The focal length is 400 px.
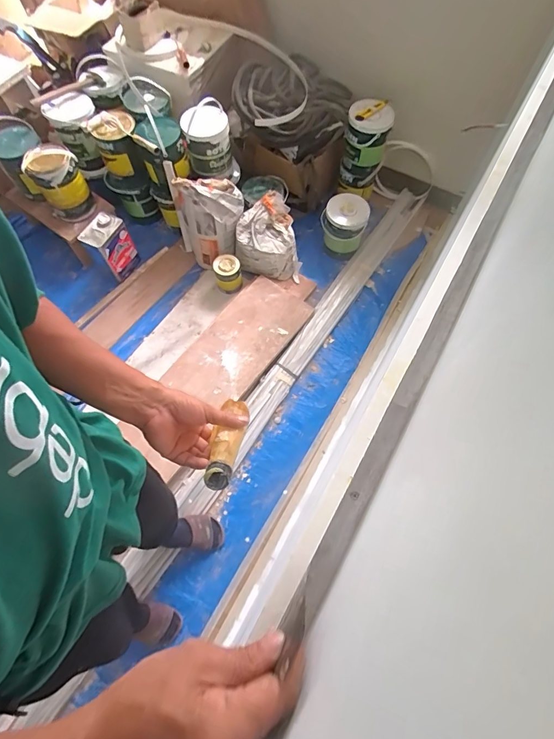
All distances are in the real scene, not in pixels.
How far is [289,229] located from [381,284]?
45.6 centimetres

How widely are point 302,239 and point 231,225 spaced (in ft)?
1.210

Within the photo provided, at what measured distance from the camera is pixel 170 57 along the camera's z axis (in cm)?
148.3

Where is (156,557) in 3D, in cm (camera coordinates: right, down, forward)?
(-38.1, 59.8, 127.8)

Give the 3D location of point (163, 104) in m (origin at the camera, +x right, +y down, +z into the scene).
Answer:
(-0.437, -1.018, 1.539)

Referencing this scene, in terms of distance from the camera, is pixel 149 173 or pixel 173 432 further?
pixel 149 173

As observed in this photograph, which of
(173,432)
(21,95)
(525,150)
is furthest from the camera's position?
(21,95)

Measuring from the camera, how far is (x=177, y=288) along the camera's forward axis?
1703 millimetres

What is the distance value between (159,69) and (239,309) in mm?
934

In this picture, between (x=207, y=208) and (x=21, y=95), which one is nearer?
(x=207, y=208)

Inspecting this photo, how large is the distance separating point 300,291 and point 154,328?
62.5cm

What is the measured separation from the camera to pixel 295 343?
149.8cm

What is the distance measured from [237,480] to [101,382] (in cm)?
98.4

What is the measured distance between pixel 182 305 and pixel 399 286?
0.920 m

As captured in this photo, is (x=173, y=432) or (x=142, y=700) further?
(x=173, y=432)

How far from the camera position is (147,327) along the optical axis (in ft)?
5.048

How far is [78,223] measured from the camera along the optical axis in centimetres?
164.4

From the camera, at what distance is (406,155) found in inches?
61.58

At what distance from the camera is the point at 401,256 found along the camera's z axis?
173.7 cm

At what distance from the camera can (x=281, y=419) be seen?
4.775 ft

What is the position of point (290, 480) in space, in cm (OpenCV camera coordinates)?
(4.8, 39.5, 141.7)

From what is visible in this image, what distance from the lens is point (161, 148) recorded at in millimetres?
1458

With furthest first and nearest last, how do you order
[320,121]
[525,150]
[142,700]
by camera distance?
1. [320,121]
2. [525,150]
3. [142,700]
